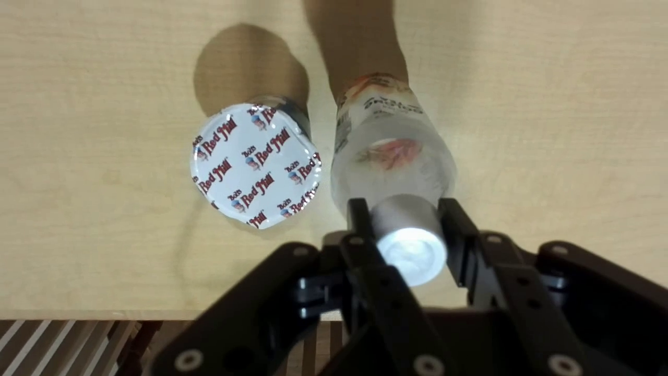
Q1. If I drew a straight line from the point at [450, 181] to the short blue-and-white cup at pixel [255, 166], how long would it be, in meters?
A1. 0.152

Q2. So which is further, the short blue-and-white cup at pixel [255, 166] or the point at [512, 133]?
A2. point at [512, 133]

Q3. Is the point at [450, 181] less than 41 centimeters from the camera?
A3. Yes.

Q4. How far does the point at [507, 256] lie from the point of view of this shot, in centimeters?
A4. 11.9

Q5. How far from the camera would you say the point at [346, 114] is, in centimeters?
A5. 25.2

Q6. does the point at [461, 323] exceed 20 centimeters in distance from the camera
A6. No.

